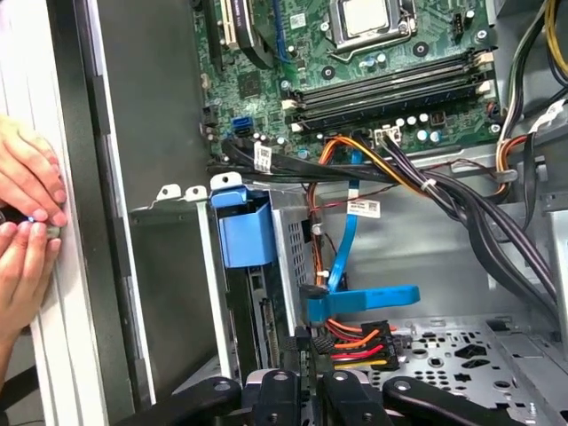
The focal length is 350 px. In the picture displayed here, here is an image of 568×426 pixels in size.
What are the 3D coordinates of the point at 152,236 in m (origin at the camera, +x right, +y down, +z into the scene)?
(-0.088, 0.012, 0.239)

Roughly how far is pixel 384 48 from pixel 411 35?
0.072 feet

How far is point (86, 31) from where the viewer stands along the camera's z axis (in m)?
0.186

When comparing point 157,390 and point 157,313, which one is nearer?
point 157,390

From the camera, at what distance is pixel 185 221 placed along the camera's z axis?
28.4cm

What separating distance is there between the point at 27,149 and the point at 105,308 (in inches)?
12.36

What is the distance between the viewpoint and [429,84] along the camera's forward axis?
0.274 meters

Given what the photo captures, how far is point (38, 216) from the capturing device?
0.389 metres

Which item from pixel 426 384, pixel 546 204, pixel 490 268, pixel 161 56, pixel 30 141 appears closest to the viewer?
pixel 426 384

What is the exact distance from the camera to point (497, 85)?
26.9cm

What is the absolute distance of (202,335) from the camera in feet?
0.901

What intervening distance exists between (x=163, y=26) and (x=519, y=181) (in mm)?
296

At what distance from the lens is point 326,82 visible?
30.3cm

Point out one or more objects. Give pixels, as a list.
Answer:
- power plug (355, 341)

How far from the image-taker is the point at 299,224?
0.229 m

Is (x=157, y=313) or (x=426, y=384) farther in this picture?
(x=157, y=313)

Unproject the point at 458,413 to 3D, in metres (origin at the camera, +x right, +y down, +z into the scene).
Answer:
(0.046, 0.051, 0.091)

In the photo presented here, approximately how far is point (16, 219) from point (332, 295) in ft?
1.315
